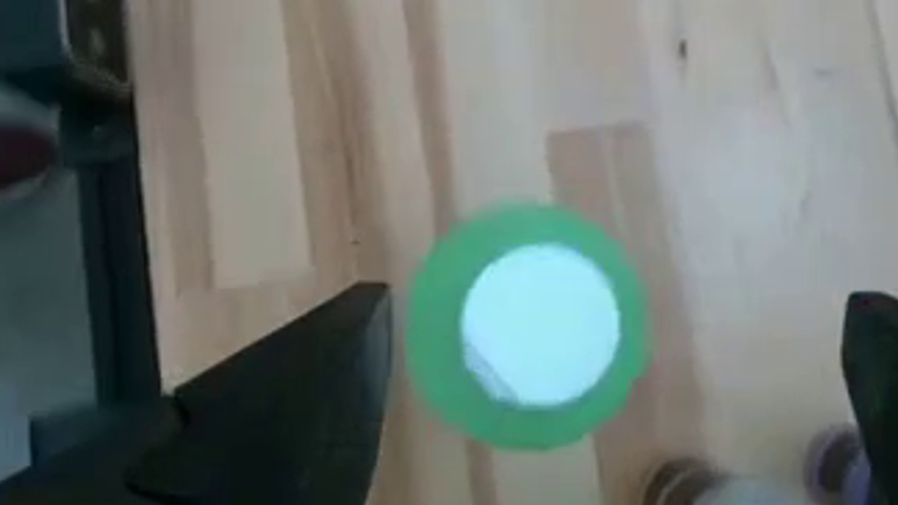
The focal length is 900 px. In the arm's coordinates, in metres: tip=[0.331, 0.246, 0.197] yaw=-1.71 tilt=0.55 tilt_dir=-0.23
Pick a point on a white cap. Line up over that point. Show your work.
White cap: at (541, 303)
Going straight down, the gripper lands at: (587, 329)
Gap right in the image ≈ -0.008 m
Gap up in the image ≈ 0.004 m
Image right, in the arm's axes = (cos(yaw), sin(yaw)) = (cos(-1.71), sin(-1.71)) = (-0.139, -0.990)
Image up, in the arm's axes = (-sin(yaw), cos(yaw)) = (0.990, -0.139)
Move = gap right × image right + gap up × image up = -0.008 × (-0.139, -0.990) + 0.004 × (0.990, -0.139) = (0.005, 0.007) m
Goal = tip + move = (0.331, 0.246) + (0.005, 0.007) = (0.336, 0.253) m
Distance to move = √(0.005² + 0.007²) = 0.009 m
Lined up already (within 0.02 m)? 0.009 < 0.02, so yes
